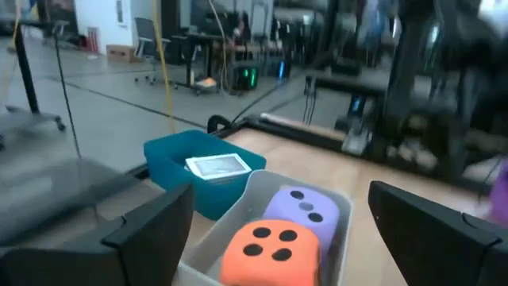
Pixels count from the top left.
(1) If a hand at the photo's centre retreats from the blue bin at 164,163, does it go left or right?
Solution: right
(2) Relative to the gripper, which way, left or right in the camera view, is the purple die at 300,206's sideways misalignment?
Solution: right
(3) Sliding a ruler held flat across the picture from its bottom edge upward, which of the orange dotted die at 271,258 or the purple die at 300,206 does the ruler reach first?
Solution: the orange dotted die
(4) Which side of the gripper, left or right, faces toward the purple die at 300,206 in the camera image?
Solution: right
